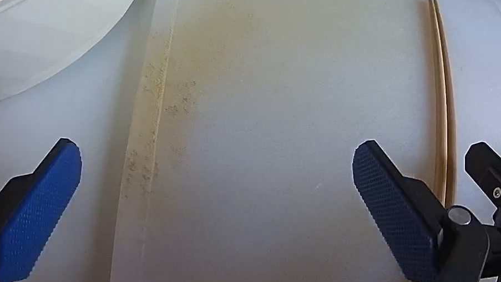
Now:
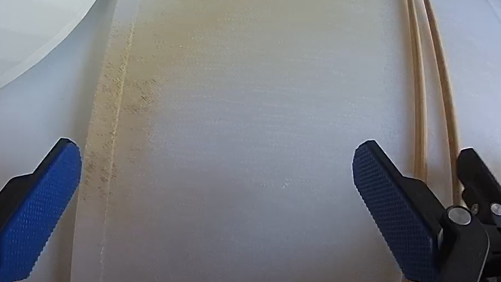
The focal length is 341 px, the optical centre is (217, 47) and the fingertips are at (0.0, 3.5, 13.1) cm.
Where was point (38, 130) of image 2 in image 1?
[75, 128]
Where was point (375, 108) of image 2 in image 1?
[398, 115]
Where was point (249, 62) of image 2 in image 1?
[283, 68]
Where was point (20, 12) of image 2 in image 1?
[67, 11]
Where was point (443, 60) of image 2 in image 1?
[449, 70]
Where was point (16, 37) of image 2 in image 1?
[59, 36]
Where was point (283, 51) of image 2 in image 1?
[314, 59]
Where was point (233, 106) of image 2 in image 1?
[268, 111]
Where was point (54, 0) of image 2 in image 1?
[97, 1]
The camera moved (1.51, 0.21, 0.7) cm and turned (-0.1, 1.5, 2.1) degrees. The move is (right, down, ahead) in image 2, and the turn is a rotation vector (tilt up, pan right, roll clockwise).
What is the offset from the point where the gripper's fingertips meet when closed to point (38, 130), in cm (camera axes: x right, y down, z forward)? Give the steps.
In image 1: (75, 128)
Lens distortion: too large to triangulate
Depth by eye ≈ 14.9 cm
Right of the camera ≈ -9.0 cm
Down from the camera ≈ 4.2 cm
Offset = (right, down, depth) - fingertips = (-9.0, 4.2, 14.9) - (0.0, 3.5, 13.1) = (-9.0, 0.7, 1.8) cm
Would closing now pinch that exact spot? no
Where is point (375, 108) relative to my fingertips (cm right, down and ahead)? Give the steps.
In image 1: (398, 115)
Lens distortion: too large to triangulate
Depth by eye ≈ 16.9 cm
Right of the camera ≈ 8.6 cm
Down from the camera ≈ 3.3 cm
Offset = (right, down, depth) - fingertips = (8.6, 3.3, 16.9) - (0.0, 3.5, 13.1) = (8.6, -0.2, 3.8) cm
Would closing now pinch that exact spot? no
